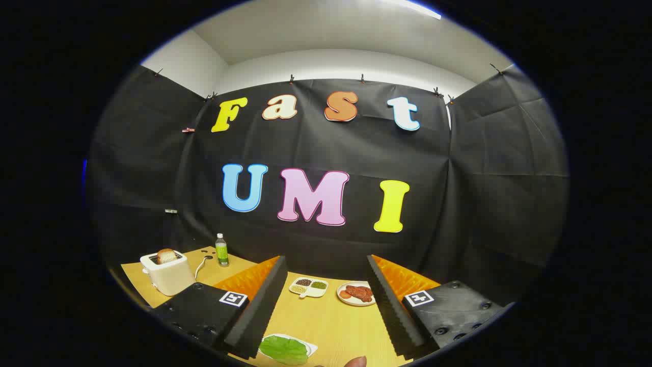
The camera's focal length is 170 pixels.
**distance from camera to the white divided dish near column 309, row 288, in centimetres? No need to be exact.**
About 60 centimetres.

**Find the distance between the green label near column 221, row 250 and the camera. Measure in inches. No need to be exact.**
Its depth is about 27 inches.

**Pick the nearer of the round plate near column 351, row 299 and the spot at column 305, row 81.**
It looks like the round plate near column 351, row 299 is nearer.

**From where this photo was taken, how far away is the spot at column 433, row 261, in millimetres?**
Maybe 731 millimetres.

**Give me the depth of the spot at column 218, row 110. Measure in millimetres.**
945 millimetres from the camera.

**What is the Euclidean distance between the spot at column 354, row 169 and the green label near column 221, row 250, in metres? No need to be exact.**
approx 0.84 metres

